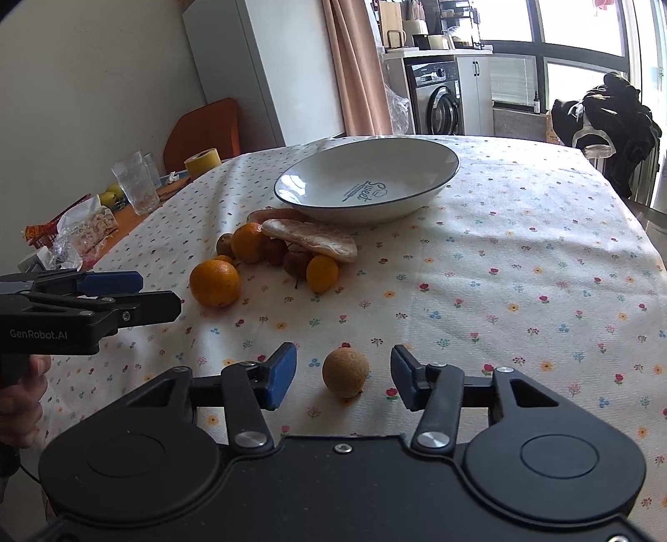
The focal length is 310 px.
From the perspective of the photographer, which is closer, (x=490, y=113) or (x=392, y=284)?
(x=392, y=284)

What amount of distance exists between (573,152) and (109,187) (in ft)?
3.77

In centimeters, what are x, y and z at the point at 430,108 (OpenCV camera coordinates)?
(51.4, -98.5, 159.1)

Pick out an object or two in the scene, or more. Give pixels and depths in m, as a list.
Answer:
- small tan round fruit (346,372): 0.157 m
- flowered tablecloth (521,267): 0.211 m

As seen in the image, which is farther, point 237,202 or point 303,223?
point 237,202

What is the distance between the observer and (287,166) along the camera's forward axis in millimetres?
516

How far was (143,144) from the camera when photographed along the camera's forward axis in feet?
3.63

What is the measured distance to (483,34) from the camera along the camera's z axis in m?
1.90

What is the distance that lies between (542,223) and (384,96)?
123.8cm

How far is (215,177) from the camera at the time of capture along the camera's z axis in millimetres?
557

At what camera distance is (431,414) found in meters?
0.07

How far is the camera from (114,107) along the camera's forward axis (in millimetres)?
931

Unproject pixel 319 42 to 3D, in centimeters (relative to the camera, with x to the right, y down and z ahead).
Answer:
(-9.7, -94.4, 100.0)

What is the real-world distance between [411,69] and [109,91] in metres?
1.52

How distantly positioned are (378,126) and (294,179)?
1101 mm

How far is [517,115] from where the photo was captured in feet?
6.87

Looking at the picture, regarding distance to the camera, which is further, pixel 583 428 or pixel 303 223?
pixel 303 223

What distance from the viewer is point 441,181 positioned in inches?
11.32
